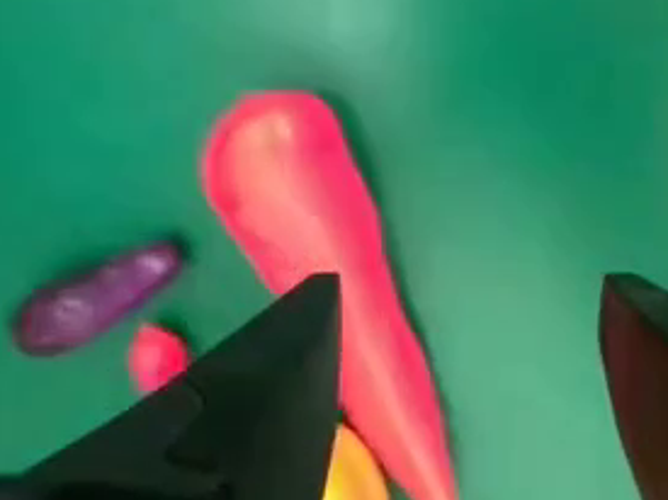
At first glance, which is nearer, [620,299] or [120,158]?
[620,299]

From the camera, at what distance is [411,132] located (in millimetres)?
234

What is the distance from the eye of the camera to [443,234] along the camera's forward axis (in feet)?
0.794

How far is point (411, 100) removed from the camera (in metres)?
0.231

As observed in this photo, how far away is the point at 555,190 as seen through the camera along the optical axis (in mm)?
232

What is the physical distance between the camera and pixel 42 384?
279mm

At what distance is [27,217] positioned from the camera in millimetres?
262

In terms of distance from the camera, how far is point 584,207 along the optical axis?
23.2 cm

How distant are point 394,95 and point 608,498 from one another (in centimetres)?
15.0

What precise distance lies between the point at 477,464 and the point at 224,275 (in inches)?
4.06

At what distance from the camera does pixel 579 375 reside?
248mm

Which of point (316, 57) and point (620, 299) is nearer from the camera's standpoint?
point (620, 299)

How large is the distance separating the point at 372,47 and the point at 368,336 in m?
0.084

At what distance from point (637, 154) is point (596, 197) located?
0.70 inches

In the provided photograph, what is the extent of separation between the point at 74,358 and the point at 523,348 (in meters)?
0.147

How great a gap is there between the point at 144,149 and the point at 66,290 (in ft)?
0.157

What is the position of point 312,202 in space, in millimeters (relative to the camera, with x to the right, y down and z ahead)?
(-5, -13, 215)

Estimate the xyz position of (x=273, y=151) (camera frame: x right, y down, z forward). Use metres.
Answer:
(-0.015, -0.026, 0.211)

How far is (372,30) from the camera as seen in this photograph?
0.227 m

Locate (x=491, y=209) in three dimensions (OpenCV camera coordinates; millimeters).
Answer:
(48, -12, 237)

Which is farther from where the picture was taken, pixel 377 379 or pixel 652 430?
pixel 377 379

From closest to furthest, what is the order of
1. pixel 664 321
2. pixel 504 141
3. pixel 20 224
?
1. pixel 664 321
2. pixel 504 141
3. pixel 20 224

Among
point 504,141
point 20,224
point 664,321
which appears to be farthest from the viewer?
point 20,224
